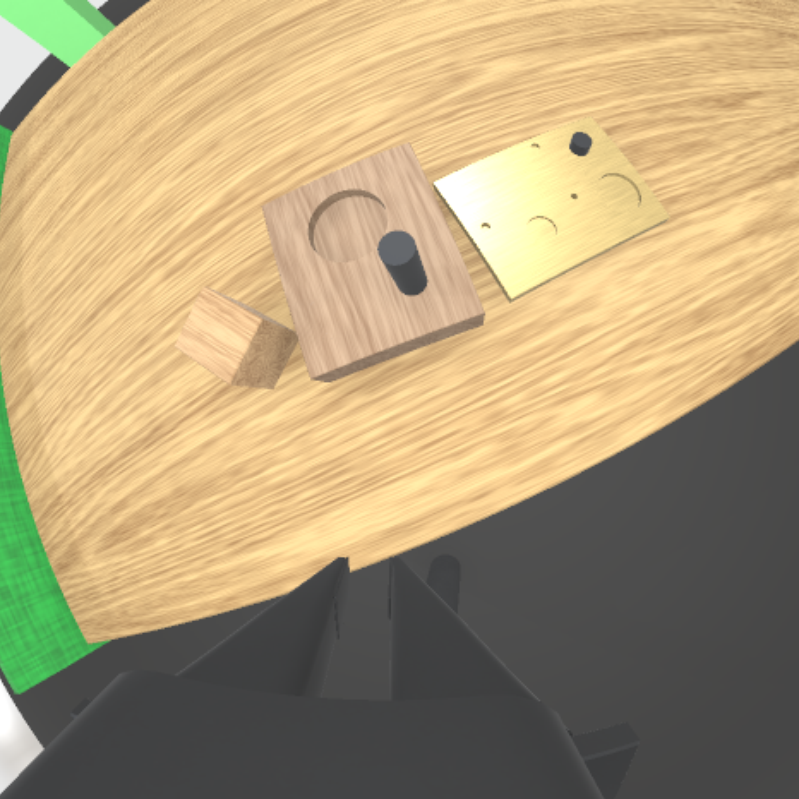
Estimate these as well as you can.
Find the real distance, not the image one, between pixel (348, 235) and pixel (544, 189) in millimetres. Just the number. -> 143
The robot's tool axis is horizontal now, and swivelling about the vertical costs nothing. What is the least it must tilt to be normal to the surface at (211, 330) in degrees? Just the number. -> 90
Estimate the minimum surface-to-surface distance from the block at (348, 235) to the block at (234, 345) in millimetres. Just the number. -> 9
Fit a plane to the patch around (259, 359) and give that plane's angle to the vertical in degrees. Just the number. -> 0
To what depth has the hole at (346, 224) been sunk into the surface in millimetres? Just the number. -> 10
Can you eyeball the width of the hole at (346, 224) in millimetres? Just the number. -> 55
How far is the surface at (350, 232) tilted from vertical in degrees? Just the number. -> 90
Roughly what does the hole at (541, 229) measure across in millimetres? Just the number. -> 22
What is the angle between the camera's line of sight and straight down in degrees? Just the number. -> 10
